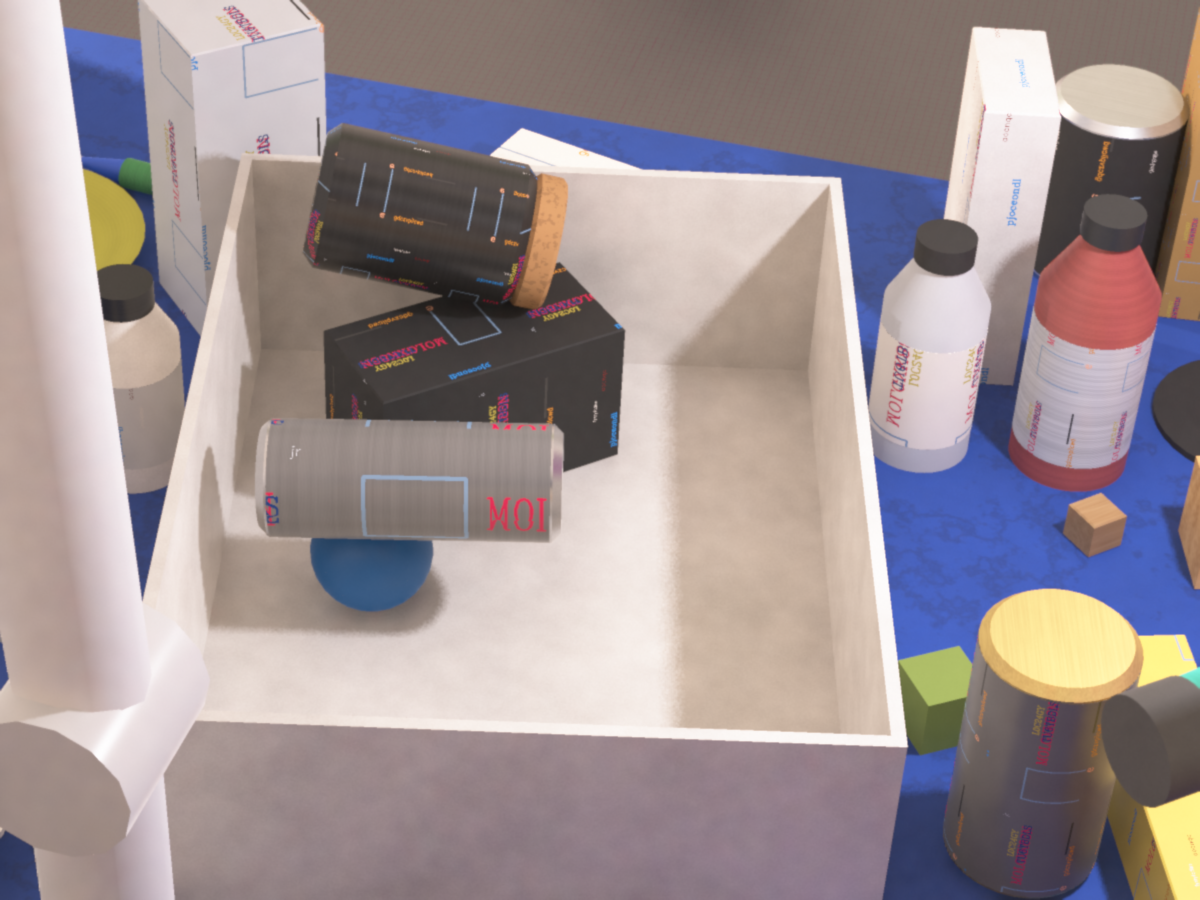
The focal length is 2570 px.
Could you figure out which of the jar near (435,218) and the surface at (395,25) is farther away? Checking the jar near (435,218) against the surface at (395,25), the farther from the camera turns out to be the surface at (395,25).
What is the distance between the bottle near (1087,352) and the can near (409,480), measured point to point? The straight-line distance between the bottle near (1087,352) and the can near (409,480) is 0.3 meters.
How distant is the surface at (523,153) from the jar near (435,218)? The Euclidean distance from the jar near (435,218) to the surface at (523,153) measures 0.3 meters.
What depth would a depth sensor at the camera report for the can near (409,480)? Measured from the camera, the can near (409,480) is 1.1 meters away.
Between the box near (220,114) and the surface at (1028,223), what's the distance? The surface at (1028,223) lies at a distance from the box near (220,114) of about 0.4 meters.
What's the z-distance of the bottle near (1087,352) from the camera? The bottle near (1087,352) sits 1.2 meters from the camera.
How far off is the box near (220,114) from whoever took this picture? The depth of the box near (220,114) is 1.3 meters.
